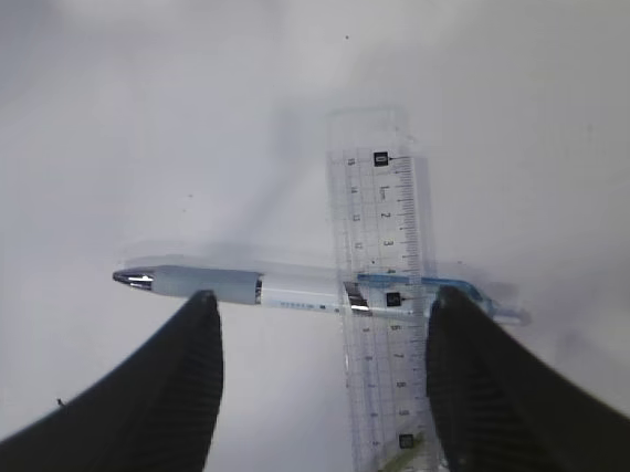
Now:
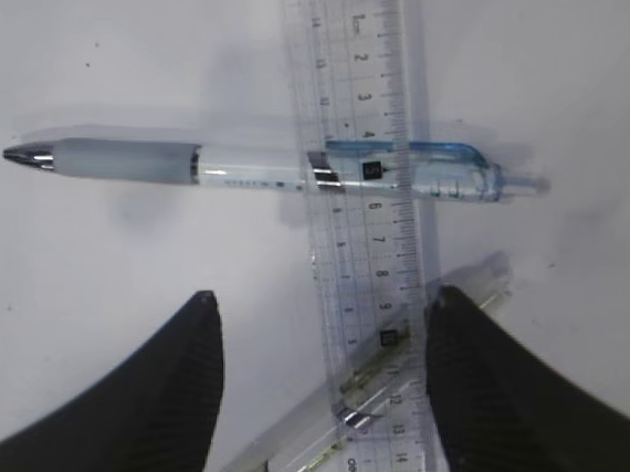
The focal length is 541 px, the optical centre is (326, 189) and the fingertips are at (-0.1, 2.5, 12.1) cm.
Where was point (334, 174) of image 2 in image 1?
[364, 300]
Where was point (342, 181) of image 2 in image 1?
[370, 307]
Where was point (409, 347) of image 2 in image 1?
[423, 450]
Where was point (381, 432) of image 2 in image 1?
out of view
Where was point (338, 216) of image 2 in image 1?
[367, 335]
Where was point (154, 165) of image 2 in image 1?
[227, 288]
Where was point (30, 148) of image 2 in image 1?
[133, 272]
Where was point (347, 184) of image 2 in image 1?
[374, 309]
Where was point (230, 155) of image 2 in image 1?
[285, 282]
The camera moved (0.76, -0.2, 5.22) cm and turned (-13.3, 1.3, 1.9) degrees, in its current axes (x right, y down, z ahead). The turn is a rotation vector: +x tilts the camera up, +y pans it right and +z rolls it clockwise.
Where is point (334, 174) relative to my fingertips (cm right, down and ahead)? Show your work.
Match in image 1: (364, 300)
Lens distortion: small
With the camera's turn undone = (364, 300) rotated by (13.3, -1.3, -1.9) degrees = (353, 172)
Parallax in x = 353 - 334 = 19 px
Pixels from centre = 353 - 326 = 27 px
Depth = (focal length · move right - pixels from centre · move ahead) / parallax = (541 · 0.76 - 27 · 5.22) / 19 = (411.16 - 140.94) / 19 = 270.22 / 19 = 14.2 cm
Right of the camera = (x - centre x) · depth / focal length = (334 - 326) · 14.2 / 541 = 0.2 cm
Down from the camera = (y - centre y) · depth / focal length = (174 - 189) · 14.2 / 541 = -0.4 cm
Offset = (right, down, depth) - fingertips = (0.2, -0.4, 14.2) - (-0.1, 2.5, 12.1) = (0.3, -2.9, 2.1) cm
Is that point where the fingertips would close? no
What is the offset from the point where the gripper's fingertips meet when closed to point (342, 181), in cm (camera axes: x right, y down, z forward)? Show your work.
Match in image 1: (370, 307)
Lens distortion: small
With the camera's turn undone = (370, 307) rotated by (13.3, -1.3, -1.9) degrees = (358, 178)
Parallax in x = 358 - 342 = 16 px
Pixels from centre = 358 - 326 = 32 px
Depth = (focal length · move right - pixels from centre · move ahead) / parallax = (541 · 0.76 - 32 · 5.22) / 16 = (411.16 - 167.04) / 16 = 244.12 / 16 = 15.3 cm
Right of the camera = (x - centre x) · depth / focal length = (342 - 326) · 15.3 / 541 = 0.5 cm
Down from the camera = (y - centre y) · depth / focal length = (181 - 189) · 15.3 / 541 = -0.2 cm
Offset = (right, down, depth) - fingertips = (0.5, -0.2, 15.3) - (-0.1, 2.5, 12.1) = (0.6, -2.7, 3.2) cm
Is that point where the fingertips would close? no
